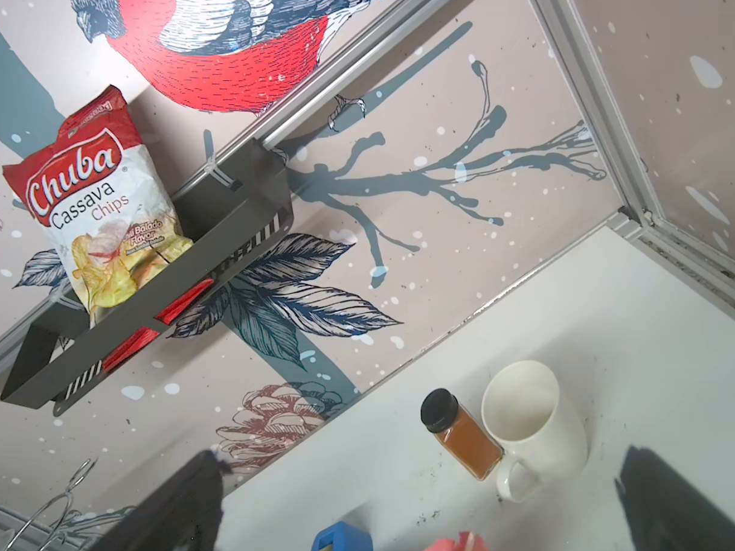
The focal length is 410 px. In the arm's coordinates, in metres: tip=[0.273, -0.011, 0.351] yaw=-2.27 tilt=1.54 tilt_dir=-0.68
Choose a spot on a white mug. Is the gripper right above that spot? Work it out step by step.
White mug: at (526, 405)
Spot straight below the gripper: below the image
Offset right in the image ≈ -0.054 m
Offset up in the image ≈ 0.245 m
Image right, in the arm's axes = (cos(yaw), sin(yaw)) = (cos(-2.27), sin(-2.27)) = (-0.644, -0.765)
Image up, in the arm's axes = (-sin(yaw), cos(yaw)) = (0.765, -0.644)
Move = offset right × image right + offset up × image up = -0.054 × (-0.644, -0.765) + 0.245 × (0.765, -0.644) = (0.222, -0.116) m
Target = tip + move = (0.273, -0.011) + (0.222, -0.116) = (0.495, -0.127) m
Distance to move = √(0.222² + (-0.116)²) = 0.250 m
Lined up (within 0.02 m)? 0.250 ≥ 0.02, so no
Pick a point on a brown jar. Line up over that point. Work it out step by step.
Brown jar: at (446, 417)
Spot straight below the gripper: below the image
Offset right in the image ≈ -0.130 m
Offset up in the image ≈ 0.234 m
Image right, in the arm's axes = (cos(yaw), sin(yaw)) = (cos(-2.27), sin(-2.27)) = (-0.644, -0.765)
Image up, in the arm's axes = (-sin(yaw), cos(yaw)) = (0.765, -0.644)
Move = offset right × image right + offset up × image up = -0.130 × (-0.644, -0.765) + 0.234 × (0.765, -0.644) = (0.263, -0.051) m
Target = tip + move = (0.273, -0.011) + (0.263, -0.051) = (0.536, -0.062) m
Distance to move = √(0.263² + (-0.051)²) = 0.268 m
Lined up before the move (within 0.02 m)? 0.268 ≥ 0.02, so no
